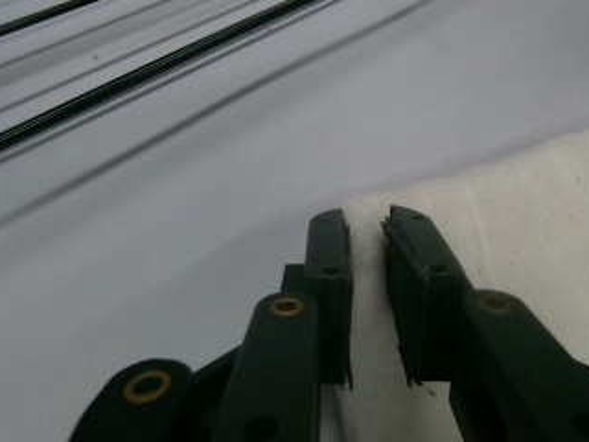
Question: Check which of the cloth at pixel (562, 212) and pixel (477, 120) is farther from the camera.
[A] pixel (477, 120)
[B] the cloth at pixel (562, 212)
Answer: A

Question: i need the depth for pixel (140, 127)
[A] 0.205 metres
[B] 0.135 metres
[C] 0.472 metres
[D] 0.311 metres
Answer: B

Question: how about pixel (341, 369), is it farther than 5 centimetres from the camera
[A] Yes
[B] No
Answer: A

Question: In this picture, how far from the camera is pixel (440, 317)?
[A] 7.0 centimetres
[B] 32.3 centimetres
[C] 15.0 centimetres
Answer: A

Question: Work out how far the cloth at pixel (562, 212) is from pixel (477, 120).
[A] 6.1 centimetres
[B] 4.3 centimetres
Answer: A

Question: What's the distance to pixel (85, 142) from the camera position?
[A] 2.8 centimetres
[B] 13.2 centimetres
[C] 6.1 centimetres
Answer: B

